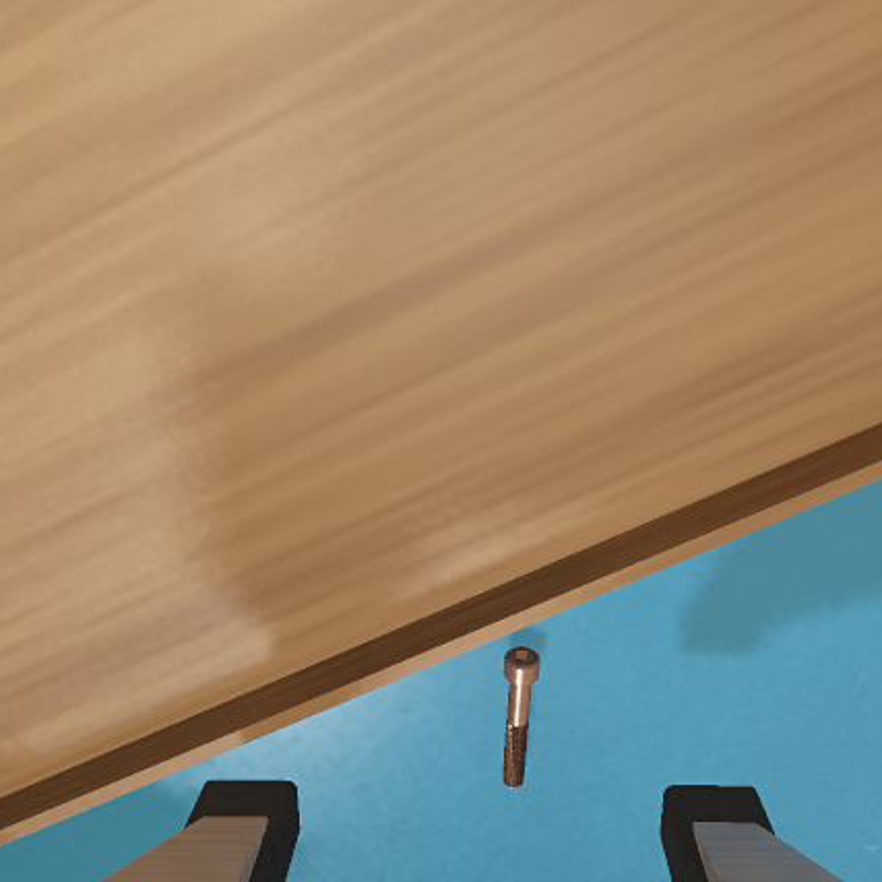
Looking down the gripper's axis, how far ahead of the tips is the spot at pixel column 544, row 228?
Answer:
Around 1.5 cm to go.
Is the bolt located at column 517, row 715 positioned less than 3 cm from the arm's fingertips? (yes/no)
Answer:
Yes
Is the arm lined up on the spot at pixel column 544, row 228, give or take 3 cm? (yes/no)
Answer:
No
